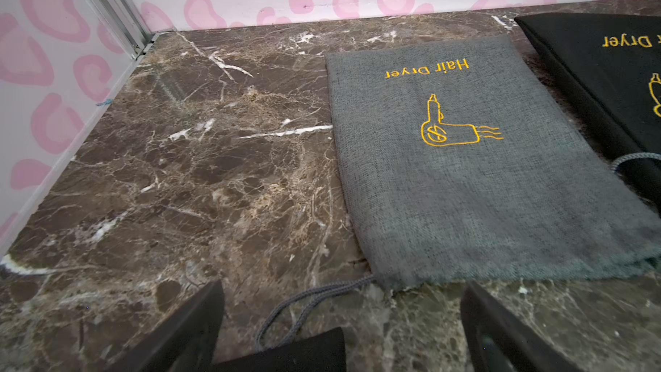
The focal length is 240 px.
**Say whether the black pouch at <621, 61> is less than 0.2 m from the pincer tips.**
no

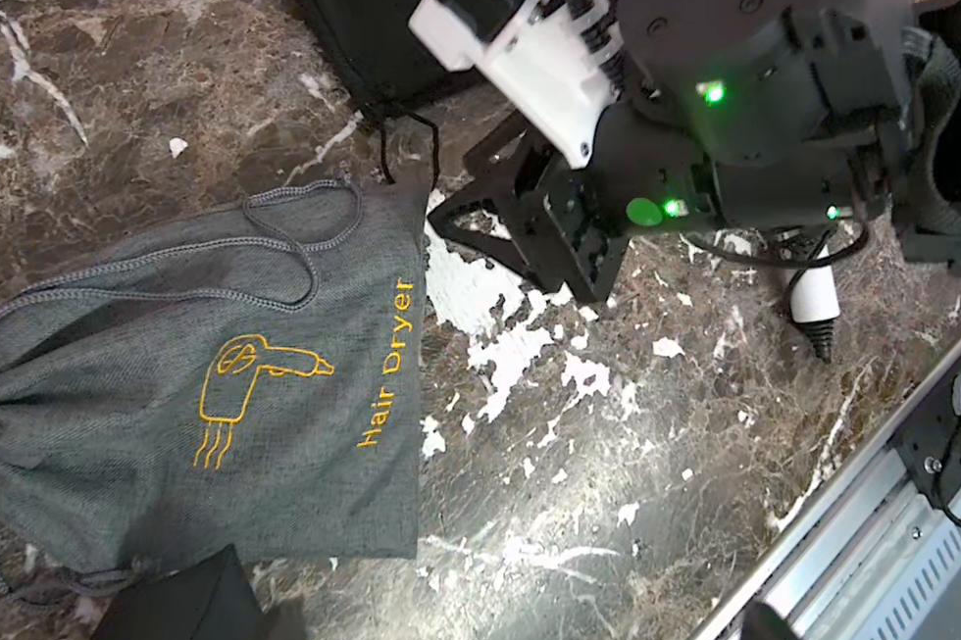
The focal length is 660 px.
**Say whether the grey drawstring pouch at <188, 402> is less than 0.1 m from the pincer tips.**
no

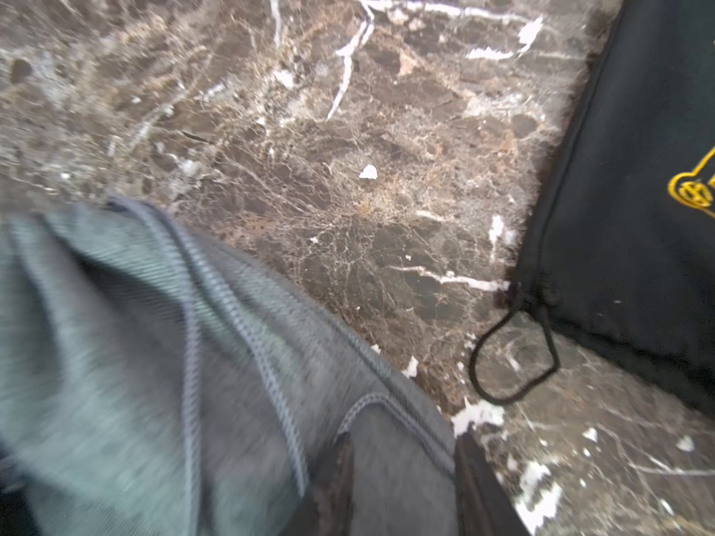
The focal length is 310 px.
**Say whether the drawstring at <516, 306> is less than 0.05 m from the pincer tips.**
no

